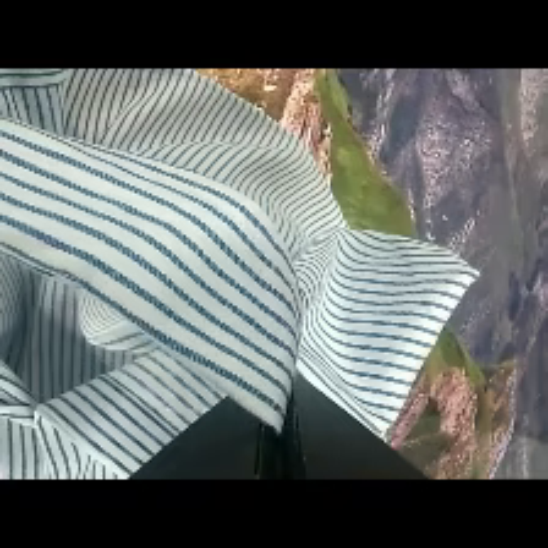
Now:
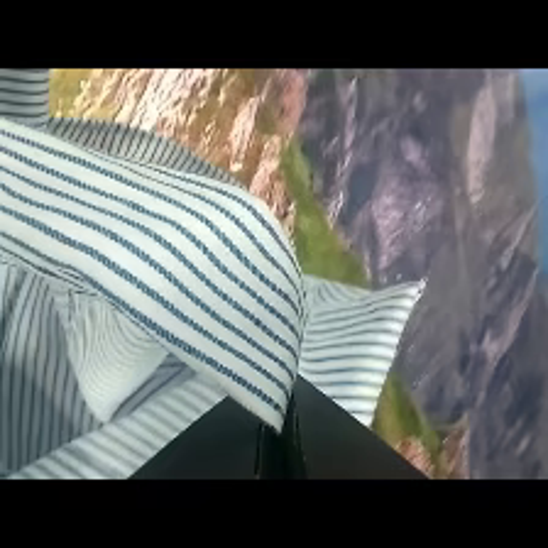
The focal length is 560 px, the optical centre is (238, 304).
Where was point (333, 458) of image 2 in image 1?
on the gripper
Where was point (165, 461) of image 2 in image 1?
on the gripper
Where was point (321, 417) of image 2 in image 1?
on the gripper
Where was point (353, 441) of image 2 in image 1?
on the gripper
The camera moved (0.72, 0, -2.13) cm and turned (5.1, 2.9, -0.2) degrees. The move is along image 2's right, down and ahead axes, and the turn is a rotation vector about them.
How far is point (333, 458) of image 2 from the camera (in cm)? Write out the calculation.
In image 1: it moves with the camera, so can't triangulate
Estimated depth ≈ 10.9 cm
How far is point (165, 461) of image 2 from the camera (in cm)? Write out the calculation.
In image 1: it moves with the camera, so can't triangulate
Estimated depth ≈ 10.7 cm
